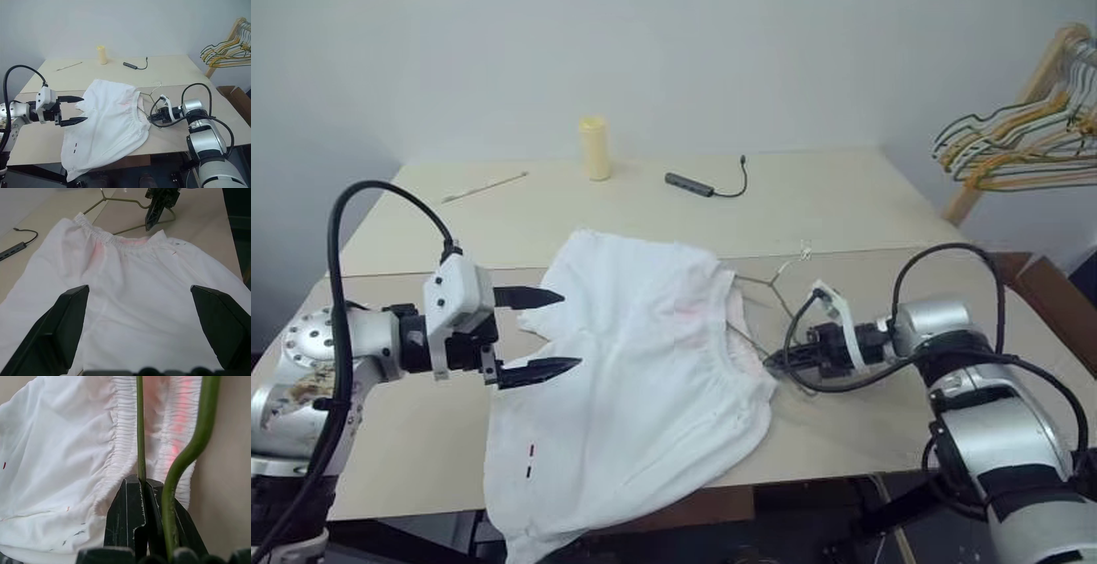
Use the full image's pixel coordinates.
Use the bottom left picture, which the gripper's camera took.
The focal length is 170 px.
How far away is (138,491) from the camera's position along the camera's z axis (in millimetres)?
70

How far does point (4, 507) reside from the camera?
0.858ft

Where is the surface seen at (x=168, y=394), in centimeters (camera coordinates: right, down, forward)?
(3.0, -5.3, 11.9)

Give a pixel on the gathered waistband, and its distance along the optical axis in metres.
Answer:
(121, 433), 0.134 metres

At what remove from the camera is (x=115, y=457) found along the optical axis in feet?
0.42

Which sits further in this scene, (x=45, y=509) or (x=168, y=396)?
(x=45, y=509)

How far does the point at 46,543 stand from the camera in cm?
18.6

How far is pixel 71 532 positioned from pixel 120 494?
122mm

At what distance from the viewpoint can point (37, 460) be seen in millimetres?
240

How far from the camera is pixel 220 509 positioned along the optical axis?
0.12 m

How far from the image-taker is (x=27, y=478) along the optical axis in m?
0.25

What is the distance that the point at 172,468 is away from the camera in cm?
6.3

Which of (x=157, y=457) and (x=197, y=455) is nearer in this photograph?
(x=197, y=455)

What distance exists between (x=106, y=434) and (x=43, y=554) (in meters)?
0.15

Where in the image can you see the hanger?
(140, 419)

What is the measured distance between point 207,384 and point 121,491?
0.05 meters

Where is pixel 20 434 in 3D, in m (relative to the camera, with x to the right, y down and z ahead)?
(-0.169, -0.058, 0.276)

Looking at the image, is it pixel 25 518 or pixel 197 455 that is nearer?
pixel 197 455

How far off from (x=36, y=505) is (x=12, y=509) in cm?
5.3
